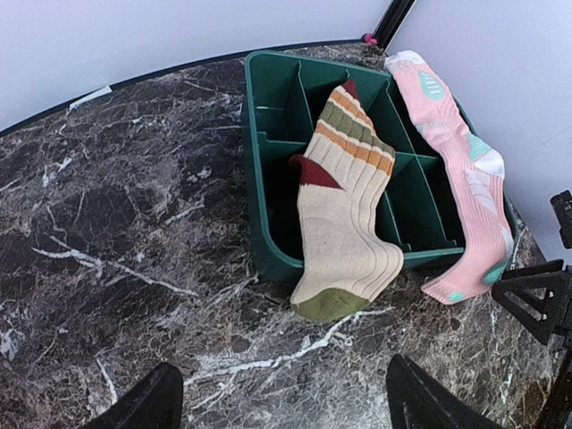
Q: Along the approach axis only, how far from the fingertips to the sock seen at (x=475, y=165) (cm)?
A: In the pointing direction, the distance still to close between the jaws and the sock seen at (x=475, y=165) is 24.7 centimetres.
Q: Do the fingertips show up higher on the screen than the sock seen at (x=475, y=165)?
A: No.
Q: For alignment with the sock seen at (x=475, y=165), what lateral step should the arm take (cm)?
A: Taken left-right from the claw, the sock seen at (x=475, y=165) is located 23.3 centimetres right.
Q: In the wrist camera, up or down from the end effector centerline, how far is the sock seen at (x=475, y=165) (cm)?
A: On the wrist cam picture, the sock seen at (x=475, y=165) is away from where the fingers aim, vertically, by 1.2 centimetres up.
